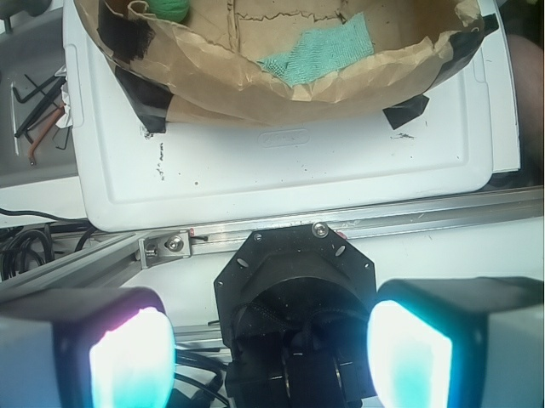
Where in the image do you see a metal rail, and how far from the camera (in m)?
(409, 217), 0.280 m

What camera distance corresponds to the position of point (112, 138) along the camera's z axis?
274 millimetres

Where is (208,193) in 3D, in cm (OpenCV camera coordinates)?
(-4.9, -1.4, 27.4)

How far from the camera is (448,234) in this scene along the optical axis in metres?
0.282

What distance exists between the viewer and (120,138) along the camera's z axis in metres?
0.274

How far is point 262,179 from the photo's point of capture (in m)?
0.275

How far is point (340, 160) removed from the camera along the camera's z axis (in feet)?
0.906

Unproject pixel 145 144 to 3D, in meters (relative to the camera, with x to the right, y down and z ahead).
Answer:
(-0.112, -0.062, 0.274)

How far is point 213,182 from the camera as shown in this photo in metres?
0.275

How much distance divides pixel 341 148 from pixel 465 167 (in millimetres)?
132

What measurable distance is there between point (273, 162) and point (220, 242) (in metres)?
0.094

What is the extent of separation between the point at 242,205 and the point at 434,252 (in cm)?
20.4

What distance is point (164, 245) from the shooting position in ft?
0.881

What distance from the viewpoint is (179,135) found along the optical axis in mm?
275

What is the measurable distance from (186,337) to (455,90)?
1.225ft
